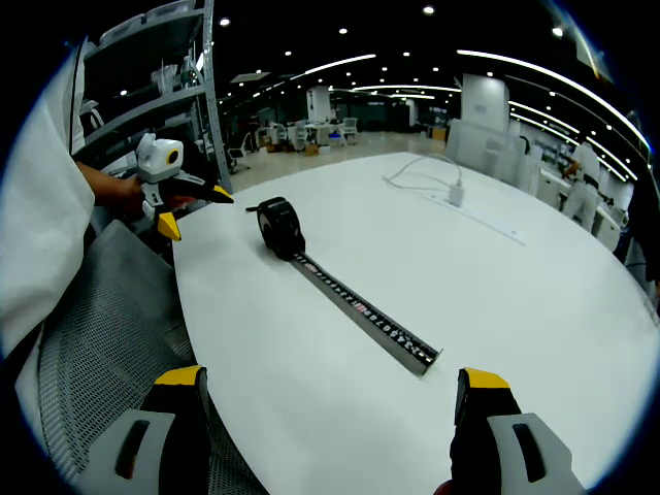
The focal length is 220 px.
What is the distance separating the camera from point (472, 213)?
0.45 meters

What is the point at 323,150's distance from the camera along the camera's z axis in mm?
3945

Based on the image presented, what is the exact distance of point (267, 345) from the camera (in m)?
0.22

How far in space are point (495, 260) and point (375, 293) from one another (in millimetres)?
242

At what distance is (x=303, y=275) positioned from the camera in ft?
0.99

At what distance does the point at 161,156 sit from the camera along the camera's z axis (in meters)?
0.23

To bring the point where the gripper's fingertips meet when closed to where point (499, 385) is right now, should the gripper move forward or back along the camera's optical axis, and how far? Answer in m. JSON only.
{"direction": "back", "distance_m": 0.055}

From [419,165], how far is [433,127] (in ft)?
17.42

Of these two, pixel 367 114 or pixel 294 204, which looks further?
pixel 367 114

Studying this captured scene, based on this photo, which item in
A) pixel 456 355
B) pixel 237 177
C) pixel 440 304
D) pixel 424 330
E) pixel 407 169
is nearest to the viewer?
pixel 456 355

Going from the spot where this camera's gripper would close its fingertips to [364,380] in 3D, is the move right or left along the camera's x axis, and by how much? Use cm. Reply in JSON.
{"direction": "right", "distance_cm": 2.7}

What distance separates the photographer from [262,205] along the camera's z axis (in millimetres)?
316

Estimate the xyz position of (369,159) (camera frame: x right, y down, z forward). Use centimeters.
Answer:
(15.5, -43.0, 83.4)

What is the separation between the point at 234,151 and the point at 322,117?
101.10 inches

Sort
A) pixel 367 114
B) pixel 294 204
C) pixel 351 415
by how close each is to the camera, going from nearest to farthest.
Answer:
pixel 351 415, pixel 294 204, pixel 367 114

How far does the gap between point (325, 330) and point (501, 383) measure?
187mm

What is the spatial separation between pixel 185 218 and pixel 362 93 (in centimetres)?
604.3

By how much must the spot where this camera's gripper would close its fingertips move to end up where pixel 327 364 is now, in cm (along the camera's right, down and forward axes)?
(-0.9, 4.0, 7.6)

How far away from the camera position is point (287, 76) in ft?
13.03

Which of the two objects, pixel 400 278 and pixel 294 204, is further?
pixel 294 204

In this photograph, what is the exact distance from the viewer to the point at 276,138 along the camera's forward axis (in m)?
4.29

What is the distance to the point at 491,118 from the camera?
9.083 ft

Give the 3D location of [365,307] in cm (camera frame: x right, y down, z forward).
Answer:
(3.8, 5.2, 24.5)

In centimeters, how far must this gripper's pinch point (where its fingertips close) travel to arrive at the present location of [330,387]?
8.0

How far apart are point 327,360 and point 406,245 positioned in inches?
9.11

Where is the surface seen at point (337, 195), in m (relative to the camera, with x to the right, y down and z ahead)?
(0.013, -0.165, 0.522)

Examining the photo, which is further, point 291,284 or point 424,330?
point 291,284
